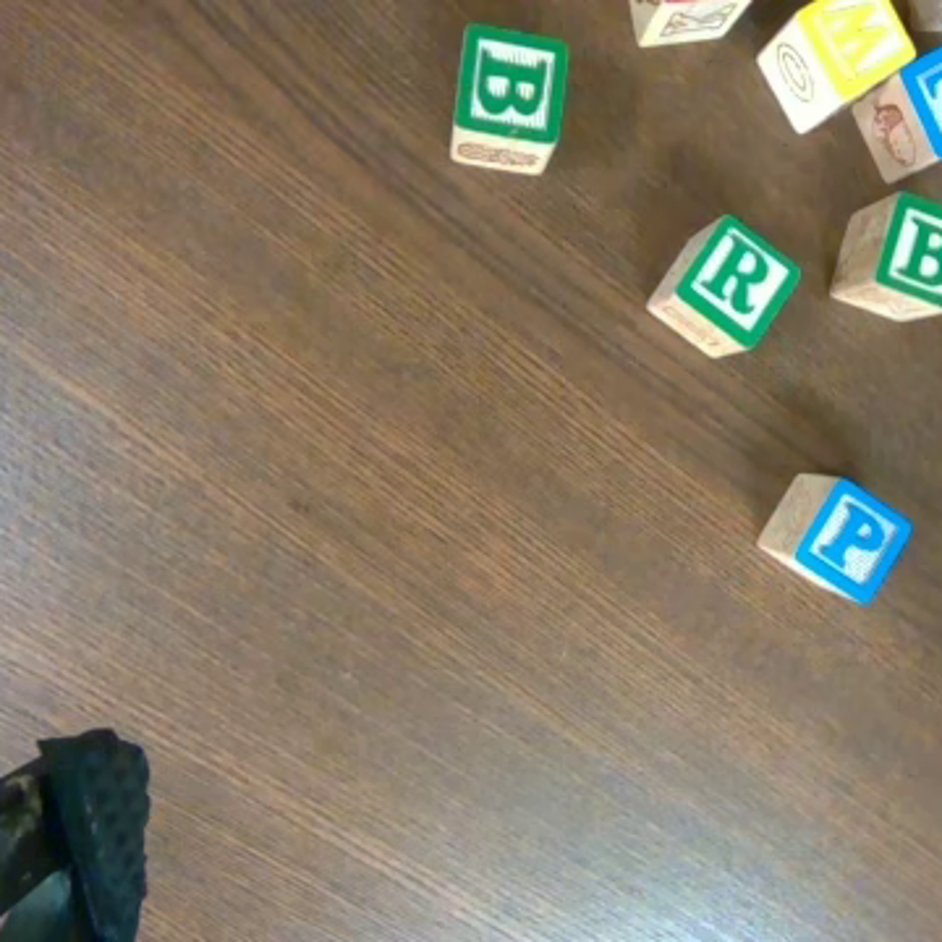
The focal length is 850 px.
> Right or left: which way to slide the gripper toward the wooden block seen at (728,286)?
Right, I think.
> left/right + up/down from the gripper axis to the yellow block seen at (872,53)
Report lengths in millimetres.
Shift 95 mm to the right and 74 mm up.
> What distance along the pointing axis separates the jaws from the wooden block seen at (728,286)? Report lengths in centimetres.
About 18.2 cm, forward only.
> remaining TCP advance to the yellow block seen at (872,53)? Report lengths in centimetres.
It's 21.7 cm.
